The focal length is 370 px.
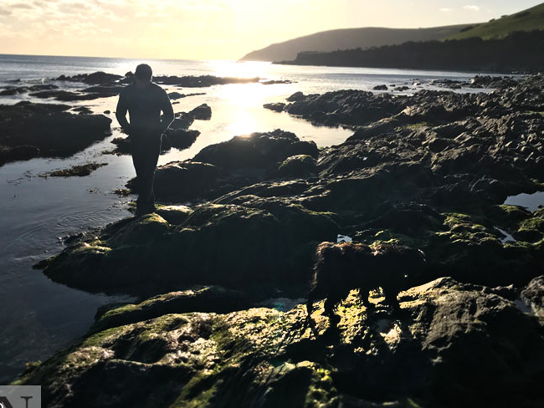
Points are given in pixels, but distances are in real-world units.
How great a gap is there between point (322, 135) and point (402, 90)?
4548cm

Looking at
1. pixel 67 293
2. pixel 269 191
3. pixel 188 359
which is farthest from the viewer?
pixel 269 191

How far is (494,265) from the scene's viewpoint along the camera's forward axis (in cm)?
913

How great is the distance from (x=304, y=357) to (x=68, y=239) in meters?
9.98

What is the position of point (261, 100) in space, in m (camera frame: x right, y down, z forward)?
(-1.87, -17.79, 65.01)

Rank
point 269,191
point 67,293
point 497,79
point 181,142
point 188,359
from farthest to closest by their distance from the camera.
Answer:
1. point 497,79
2. point 181,142
3. point 269,191
4. point 67,293
5. point 188,359

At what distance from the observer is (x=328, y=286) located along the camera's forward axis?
7187 mm

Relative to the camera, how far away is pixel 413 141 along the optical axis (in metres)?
22.8

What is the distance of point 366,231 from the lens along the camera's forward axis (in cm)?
1190

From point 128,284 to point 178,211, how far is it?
3.75 metres

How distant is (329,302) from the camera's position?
7123mm

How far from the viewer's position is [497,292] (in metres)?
7.16

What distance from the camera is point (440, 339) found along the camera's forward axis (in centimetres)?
556

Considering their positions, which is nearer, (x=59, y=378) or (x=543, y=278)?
(x=59, y=378)

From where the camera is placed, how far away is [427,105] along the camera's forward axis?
35.6 metres

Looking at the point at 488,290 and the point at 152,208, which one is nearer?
the point at 488,290

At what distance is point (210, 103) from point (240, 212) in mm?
53088

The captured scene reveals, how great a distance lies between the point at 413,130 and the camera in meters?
25.0

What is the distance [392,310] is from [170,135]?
28.0 m

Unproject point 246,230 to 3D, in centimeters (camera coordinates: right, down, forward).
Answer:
(-74, 76, 1072)

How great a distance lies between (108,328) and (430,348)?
19.9 ft

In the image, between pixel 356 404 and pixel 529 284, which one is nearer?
pixel 356 404

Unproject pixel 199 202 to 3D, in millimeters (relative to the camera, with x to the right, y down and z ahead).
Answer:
(-3296, -53, 16836)
